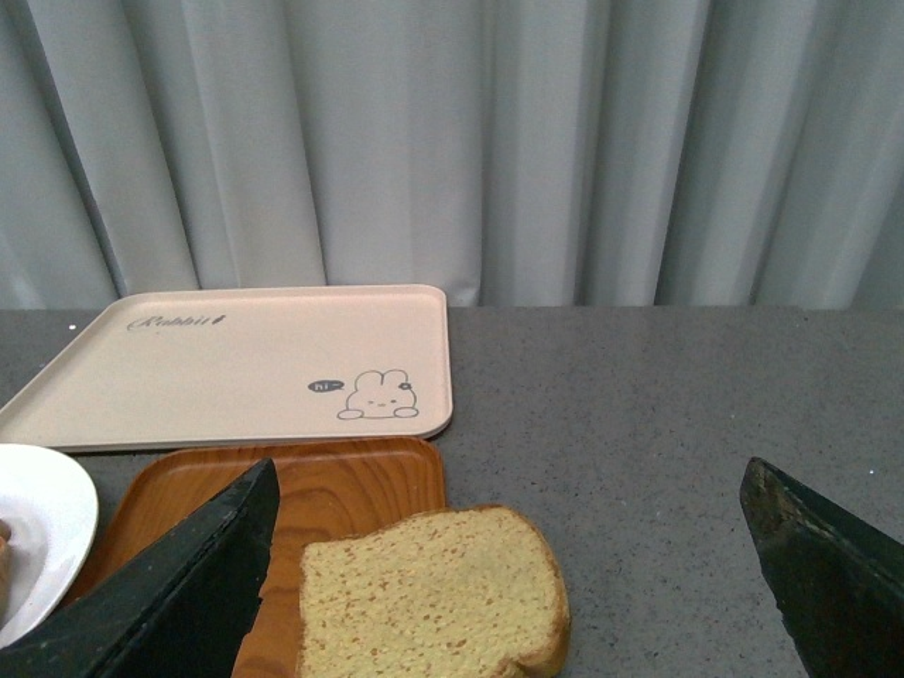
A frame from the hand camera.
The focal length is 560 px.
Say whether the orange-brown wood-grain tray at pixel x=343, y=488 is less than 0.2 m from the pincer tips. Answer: no
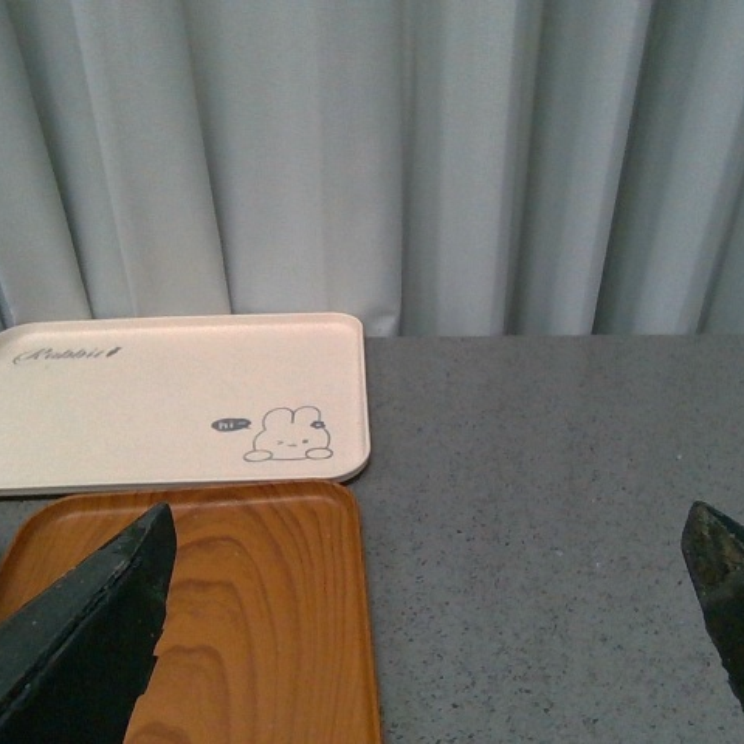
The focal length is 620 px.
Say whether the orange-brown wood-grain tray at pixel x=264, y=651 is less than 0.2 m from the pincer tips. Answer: no
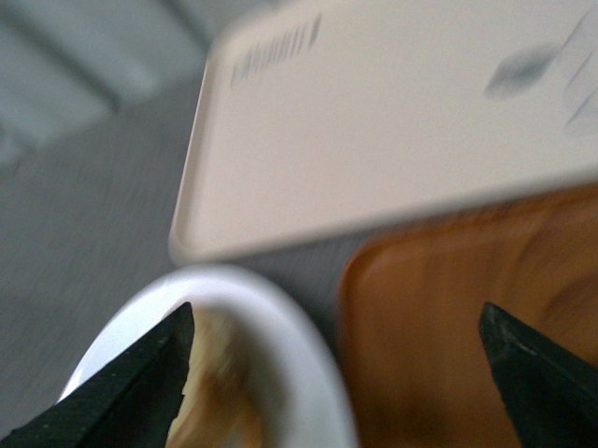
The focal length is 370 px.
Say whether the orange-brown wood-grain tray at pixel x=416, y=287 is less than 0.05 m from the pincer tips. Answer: no
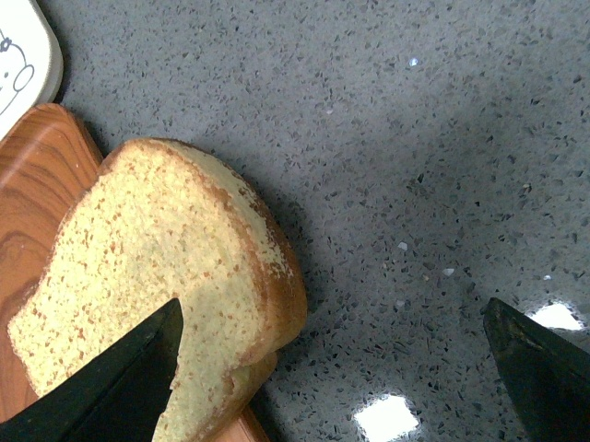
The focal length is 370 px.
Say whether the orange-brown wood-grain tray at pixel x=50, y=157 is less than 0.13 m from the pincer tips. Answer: no
